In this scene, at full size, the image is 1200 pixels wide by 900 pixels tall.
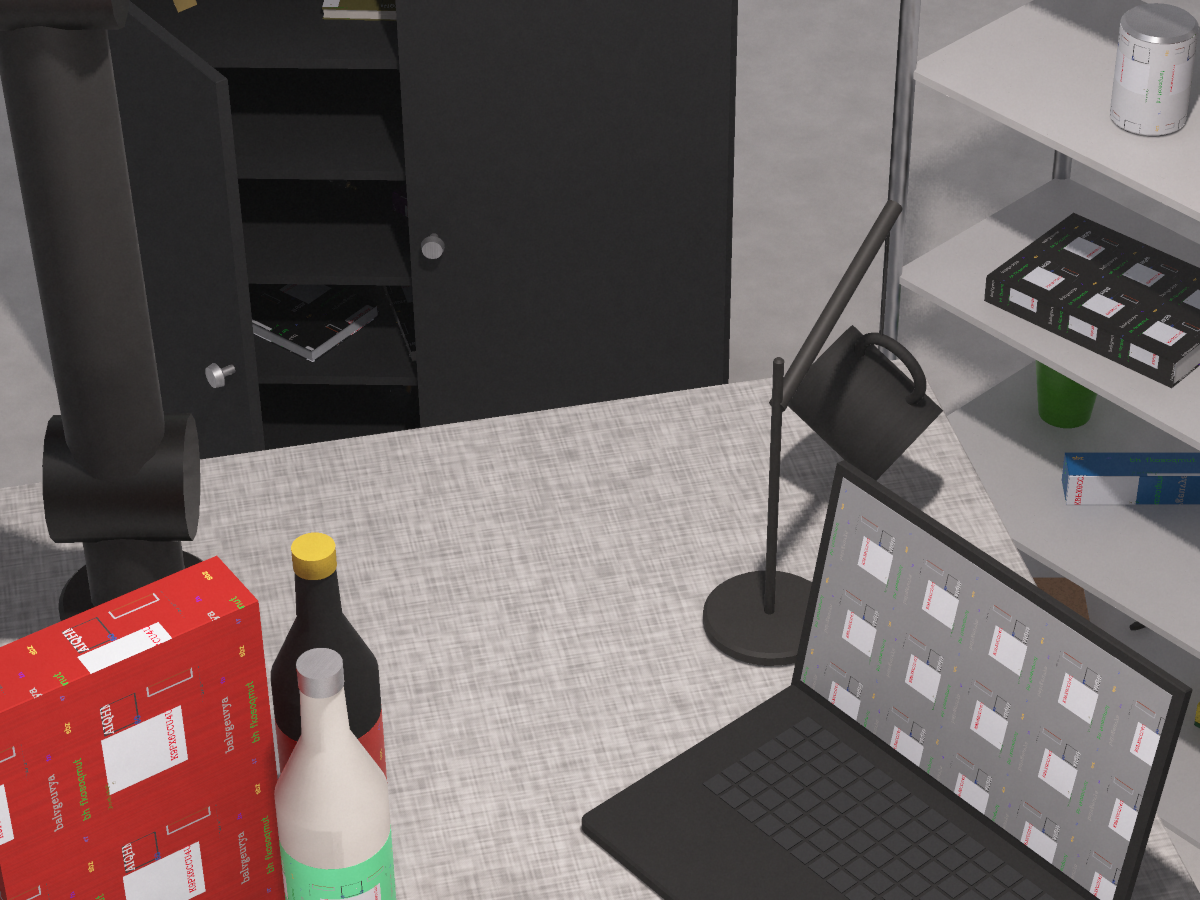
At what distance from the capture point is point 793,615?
2.325 metres

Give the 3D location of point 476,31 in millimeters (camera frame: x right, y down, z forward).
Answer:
(-137, -463, 3186)

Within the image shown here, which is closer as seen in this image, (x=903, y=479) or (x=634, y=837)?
(x=634, y=837)

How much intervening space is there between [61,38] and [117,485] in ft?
1.333

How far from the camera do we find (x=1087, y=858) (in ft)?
6.789

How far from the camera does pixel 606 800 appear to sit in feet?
7.109

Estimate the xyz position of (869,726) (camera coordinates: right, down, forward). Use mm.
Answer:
(207, 212, 2208)

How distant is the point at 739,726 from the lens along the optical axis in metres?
2.227

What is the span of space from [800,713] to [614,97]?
1.170m

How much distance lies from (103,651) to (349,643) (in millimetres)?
198

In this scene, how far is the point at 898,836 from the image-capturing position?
2132mm

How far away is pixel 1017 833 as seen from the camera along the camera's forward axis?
6.945 ft

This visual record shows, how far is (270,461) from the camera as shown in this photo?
2.511m

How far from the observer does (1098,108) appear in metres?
2.836

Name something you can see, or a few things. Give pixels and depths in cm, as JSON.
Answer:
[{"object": "laptop", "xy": [916, 740], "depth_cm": 217.3}, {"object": "mug", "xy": [865, 401], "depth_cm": 234.9}]

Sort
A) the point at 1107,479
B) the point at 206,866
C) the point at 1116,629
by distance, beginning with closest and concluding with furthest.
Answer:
the point at 206,866
the point at 1107,479
the point at 1116,629

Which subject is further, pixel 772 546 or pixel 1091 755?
pixel 772 546

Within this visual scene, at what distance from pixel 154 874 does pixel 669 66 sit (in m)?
1.472
